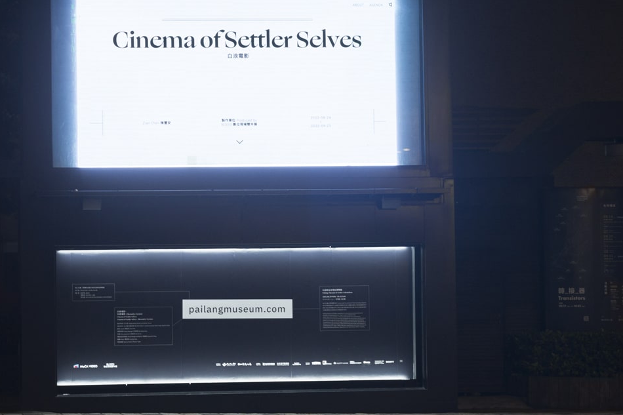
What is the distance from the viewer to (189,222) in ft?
72.9

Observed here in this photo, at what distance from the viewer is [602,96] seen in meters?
26.7

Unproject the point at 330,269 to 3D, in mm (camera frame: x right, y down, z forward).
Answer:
(299, 949, 22636)

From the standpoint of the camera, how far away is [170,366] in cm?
2222

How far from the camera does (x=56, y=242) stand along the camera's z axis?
22.0 m

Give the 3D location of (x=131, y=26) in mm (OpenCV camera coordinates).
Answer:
(-2686, -2703, 21893)

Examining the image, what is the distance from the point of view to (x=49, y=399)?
71.6 feet

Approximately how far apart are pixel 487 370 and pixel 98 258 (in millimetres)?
6669

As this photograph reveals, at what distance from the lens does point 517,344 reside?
23054 millimetres

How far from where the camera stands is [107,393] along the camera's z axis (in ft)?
72.2

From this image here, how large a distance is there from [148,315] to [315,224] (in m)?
2.87

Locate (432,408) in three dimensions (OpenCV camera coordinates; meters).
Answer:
(1.85, 3.07, 22.42)

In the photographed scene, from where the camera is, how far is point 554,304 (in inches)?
923

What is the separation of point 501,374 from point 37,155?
826cm

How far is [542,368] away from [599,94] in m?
6.29

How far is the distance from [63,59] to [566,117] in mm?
7796

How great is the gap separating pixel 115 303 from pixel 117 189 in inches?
68.4

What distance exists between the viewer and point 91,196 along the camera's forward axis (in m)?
21.8
